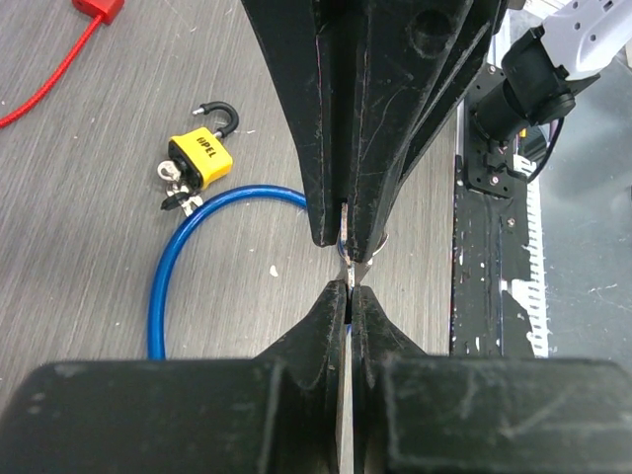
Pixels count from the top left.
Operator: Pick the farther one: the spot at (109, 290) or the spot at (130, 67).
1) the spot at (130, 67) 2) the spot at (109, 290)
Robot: 1)
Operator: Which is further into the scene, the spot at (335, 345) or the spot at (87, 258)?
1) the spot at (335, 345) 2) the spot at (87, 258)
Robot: 2)
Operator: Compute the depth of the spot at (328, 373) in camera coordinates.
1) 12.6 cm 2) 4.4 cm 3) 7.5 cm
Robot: 3)
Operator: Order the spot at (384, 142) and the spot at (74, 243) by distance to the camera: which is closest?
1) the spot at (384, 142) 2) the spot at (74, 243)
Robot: 1)
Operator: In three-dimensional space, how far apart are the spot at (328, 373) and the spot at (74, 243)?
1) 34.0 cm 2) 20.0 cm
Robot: 1)
